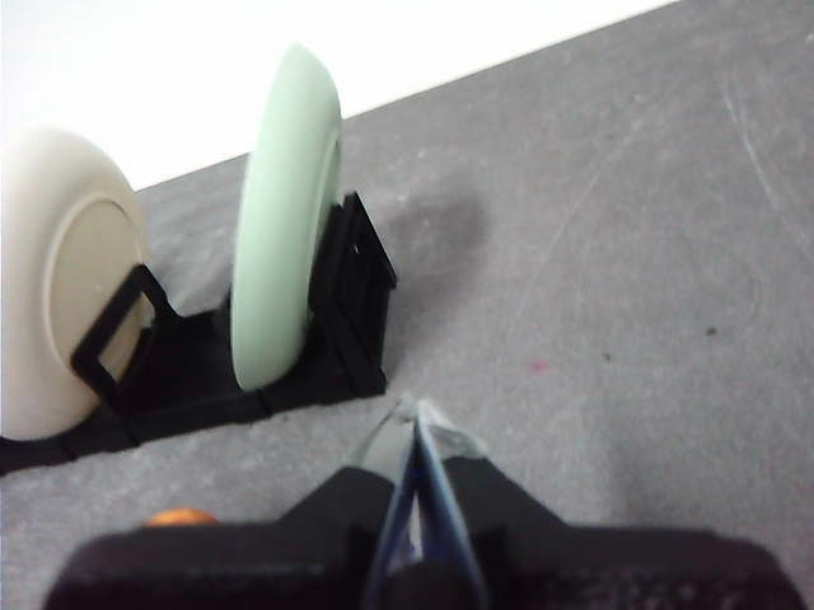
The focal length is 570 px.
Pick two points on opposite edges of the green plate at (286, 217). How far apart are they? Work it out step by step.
Actual size ~ 18.1 cm
Edges: (257, 389), (312, 55)
Size in pixels = sqrt((312 - 257)**2 + (389 - 55)**2) = 338 px
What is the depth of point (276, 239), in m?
0.256
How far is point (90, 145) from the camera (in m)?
0.376
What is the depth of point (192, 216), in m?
0.680
